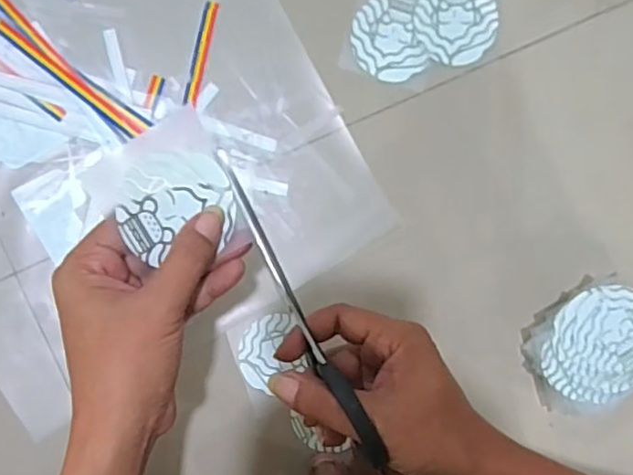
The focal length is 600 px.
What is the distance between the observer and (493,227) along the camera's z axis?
0.549 meters

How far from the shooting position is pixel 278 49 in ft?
1.714

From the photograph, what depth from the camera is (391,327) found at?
0.372 m

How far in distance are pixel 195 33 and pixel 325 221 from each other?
0.593 ft

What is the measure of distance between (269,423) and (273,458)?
3.1 centimetres

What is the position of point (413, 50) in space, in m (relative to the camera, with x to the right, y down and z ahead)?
(0.073, -0.144, 0.542)

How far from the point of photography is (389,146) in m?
0.532

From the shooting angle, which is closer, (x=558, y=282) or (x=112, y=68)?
(x=112, y=68)

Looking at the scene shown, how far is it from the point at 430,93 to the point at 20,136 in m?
0.333

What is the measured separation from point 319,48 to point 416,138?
0.106 meters

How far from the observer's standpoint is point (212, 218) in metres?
0.348

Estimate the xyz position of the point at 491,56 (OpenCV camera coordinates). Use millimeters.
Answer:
(137, -140, 556)

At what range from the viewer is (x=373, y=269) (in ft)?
1.723

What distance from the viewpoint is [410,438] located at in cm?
34.0

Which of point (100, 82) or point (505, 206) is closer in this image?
point (100, 82)

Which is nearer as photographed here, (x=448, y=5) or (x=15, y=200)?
(x=15, y=200)

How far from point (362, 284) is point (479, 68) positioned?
0.197 meters

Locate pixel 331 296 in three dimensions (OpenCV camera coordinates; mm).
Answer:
(11, 51, 513)

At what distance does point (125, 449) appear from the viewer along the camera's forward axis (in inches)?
11.58

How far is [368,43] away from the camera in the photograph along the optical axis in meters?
0.535

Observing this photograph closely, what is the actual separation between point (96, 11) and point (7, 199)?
0.535 feet
